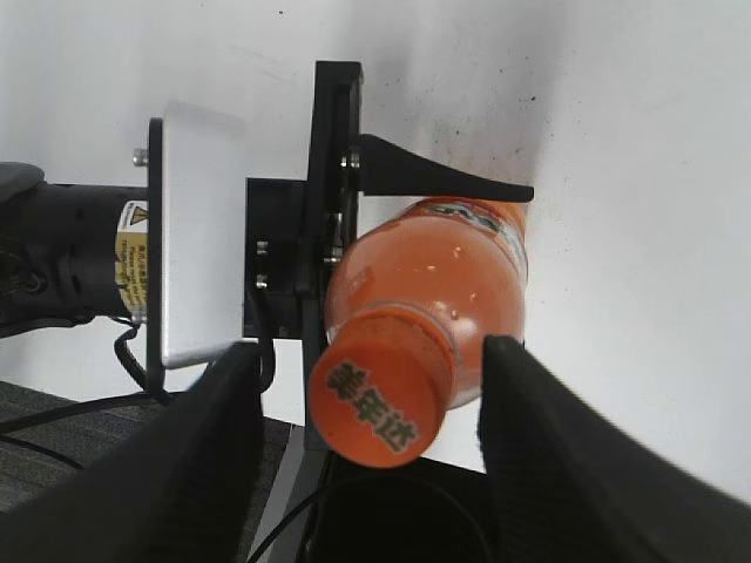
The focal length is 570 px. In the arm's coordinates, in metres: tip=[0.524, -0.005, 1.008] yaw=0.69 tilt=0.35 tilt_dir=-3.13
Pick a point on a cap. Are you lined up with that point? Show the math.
Cap: pixel (378, 400)
Where the gripper would land: (372, 380)
Offset right in the image ≈ 0.004 m
Offset up in the image ≈ 0.000 m
Image right, in the arm's axes = (cos(yaw), sin(yaw)) = (cos(0.69), sin(0.69)) = (0.771, 0.637)
Image up, in the arm's axes = (-sin(yaw), cos(yaw)) = (-0.637, 0.771)
Move = offset right · image right + offset up · image up = 0.004 · (0.771, 0.637) + 0.000 · (-0.637, 0.771) = (0.003, 0.003) m
New position = tip + move = (0.524, -0.005) + (0.003, 0.003) = (0.527, -0.002) m
Length of the move = √(0.003² + 0.003²) = 0.004 m
Lined up (within 0.02 m)? 0.004 < 0.02, so yes
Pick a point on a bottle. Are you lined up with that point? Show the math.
Bottle: pixel (451, 275)
Where the gripper would land: (372, 380)
Offset right in the image ≈ 0.012 m
Offset up in the image ≈ 0.016 m
Image right, in the arm's axes = (cos(yaw), sin(yaw)) = (cos(0.69), sin(0.69)) = (0.771, 0.637)
Image up, in the arm's axes = (-sin(yaw), cos(yaw)) = (-0.637, 0.771)
Move = offset right · image right + offset up · image up = 0.012 · (0.771, 0.637) + 0.016 · (-0.637, 0.771) = (-0.001, 0.020) m
New position = tip + move = (0.524, -0.005) + (-0.001, 0.020) = (0.523, 0.015) m
Length of the move = √((-0.001)² + 0.020²) = 0.02002 m
Lined up (within 0.02 m)? 0.02002 ≥ 0.02, so no
